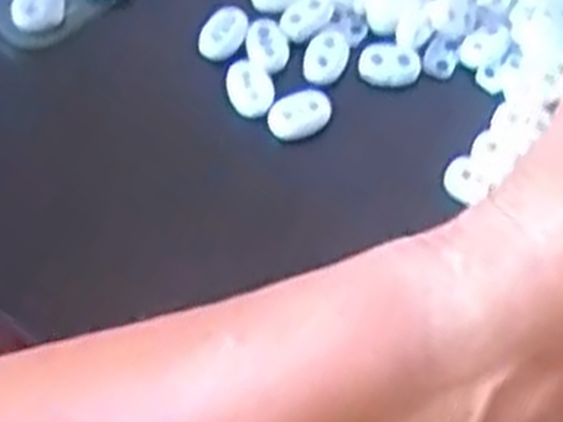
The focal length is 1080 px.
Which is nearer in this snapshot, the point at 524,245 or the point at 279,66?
the point at 524,245

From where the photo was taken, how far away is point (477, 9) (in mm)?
412

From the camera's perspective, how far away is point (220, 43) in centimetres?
40.4

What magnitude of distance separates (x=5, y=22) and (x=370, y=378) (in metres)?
0.236

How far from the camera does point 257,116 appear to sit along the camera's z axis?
1.281ft

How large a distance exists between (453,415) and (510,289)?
32 mm

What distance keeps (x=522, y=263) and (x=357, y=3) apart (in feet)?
0.664

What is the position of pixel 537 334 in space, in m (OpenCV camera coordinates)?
(0.055, 0.026, 0.238)

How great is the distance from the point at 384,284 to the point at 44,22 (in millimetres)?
217

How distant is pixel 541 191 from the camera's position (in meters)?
0.241

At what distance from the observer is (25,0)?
409 mm

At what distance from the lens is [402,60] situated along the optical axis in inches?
15.76

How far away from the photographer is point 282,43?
1.323ft

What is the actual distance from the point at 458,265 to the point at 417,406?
32mm

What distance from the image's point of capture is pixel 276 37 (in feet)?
1.326

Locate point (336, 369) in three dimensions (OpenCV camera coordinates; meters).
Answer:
(0.012, 0.035, 0.242)

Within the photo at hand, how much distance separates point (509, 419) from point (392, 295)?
0.123ft

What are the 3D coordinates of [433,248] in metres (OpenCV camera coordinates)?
(0.035, 0.008, 0.249)

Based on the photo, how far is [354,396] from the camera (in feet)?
0.794
